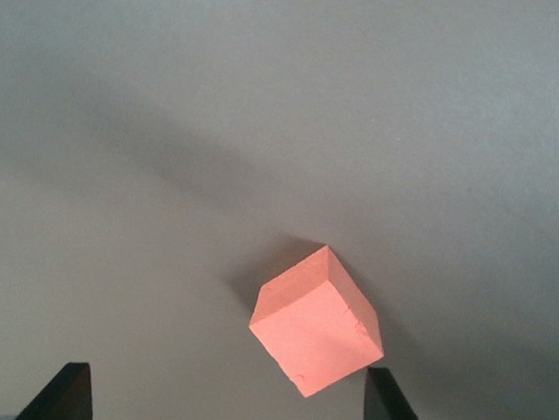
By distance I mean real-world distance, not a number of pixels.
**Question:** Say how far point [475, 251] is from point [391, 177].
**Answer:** 7.7 cm

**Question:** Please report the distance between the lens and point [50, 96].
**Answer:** 31.7 cm

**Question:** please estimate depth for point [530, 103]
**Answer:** 29.0 cm

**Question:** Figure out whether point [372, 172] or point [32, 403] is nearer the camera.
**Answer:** Point [32, 403]

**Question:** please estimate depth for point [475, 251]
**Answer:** 31.8 cm

